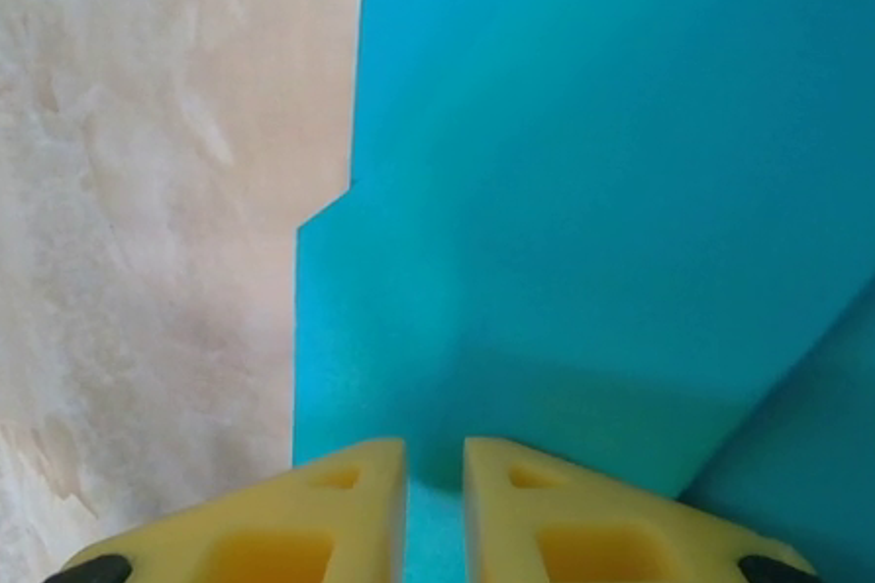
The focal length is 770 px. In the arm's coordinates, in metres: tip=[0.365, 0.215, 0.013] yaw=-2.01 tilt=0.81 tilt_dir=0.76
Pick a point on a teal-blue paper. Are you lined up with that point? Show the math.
Teal-blue paper: at (679, 75)
Where the gripper would land, going straight down: (451, 467)
Gap right in the picture: about 0.027 m
Gap up in the picture: about 0.048 m
Picture right, in the arm's axes = (cos(yaw), sin(yaw)) = (cos(-2.01), sin(-2.01)) = (-0.425, -0.905)
Picture up, in the arm's axes = (-sin(yaw), cos(yaw)) = (0.905, -0.425)
Move = gap right * picture right + gap up * picture up = 0.027 * (-0.425, -0.905) + 0.048 * (0.905, -0.425) = (0.032, -0.045) m
Goal = tip + move = (0.365, 0.215) + (0.032, -0.045) = (0.397, 0.170) m
Distance to move = sqrt(0.032^2 + (-0.045)^2) = 0.055 m
Lined up (within 0.02 m)? 0.055 >= 0.02, so no
